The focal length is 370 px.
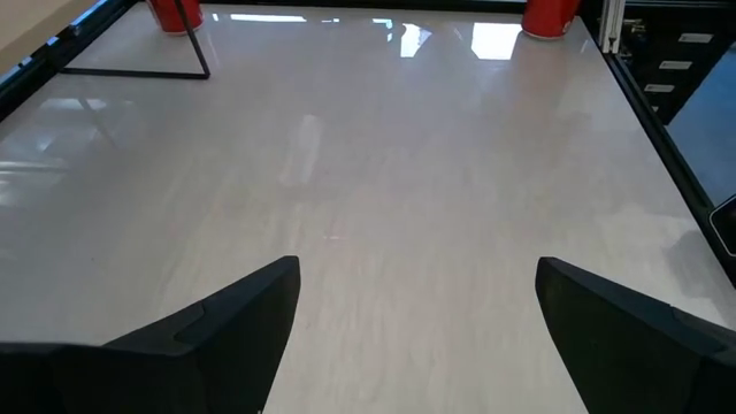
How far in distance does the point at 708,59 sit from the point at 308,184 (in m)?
0.69

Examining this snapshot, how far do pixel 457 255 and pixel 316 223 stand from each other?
0.12m

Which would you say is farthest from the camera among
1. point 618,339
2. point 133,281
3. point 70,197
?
point 70,197

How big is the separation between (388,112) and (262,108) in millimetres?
146

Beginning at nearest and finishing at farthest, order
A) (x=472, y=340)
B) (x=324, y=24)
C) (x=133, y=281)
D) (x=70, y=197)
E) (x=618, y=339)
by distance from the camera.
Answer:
(x=618, y=339) < (x=472, y=340) < (x=133, y=281) < (x=70, y=197) < (x=324, y=24)

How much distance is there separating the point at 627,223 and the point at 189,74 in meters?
0.52

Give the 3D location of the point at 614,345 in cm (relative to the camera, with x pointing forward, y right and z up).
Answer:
(7.3, 4.8, -2.7)

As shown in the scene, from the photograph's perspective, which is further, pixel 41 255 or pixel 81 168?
pixel 81 168

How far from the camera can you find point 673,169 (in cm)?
36.8

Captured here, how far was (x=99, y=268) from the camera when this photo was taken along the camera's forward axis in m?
0.30

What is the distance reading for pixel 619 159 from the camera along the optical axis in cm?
37.8

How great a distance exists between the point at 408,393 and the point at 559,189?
0.24 metres

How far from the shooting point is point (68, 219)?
333mm

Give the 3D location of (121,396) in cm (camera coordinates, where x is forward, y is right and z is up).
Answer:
(4.6, -3.1, -2.3)

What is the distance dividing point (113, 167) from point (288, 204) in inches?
7.53

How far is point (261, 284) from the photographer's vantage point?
86 millimetres

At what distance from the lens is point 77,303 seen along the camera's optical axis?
0.28 metres

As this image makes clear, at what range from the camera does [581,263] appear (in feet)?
0.99

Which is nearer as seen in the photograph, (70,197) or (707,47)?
(70,197)

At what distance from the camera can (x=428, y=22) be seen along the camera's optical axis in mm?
562

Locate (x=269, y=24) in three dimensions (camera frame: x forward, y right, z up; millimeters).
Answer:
(558, -153, 280)

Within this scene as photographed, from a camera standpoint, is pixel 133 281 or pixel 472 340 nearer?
pixel 472 340

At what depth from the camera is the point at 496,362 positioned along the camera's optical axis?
255 millimetres
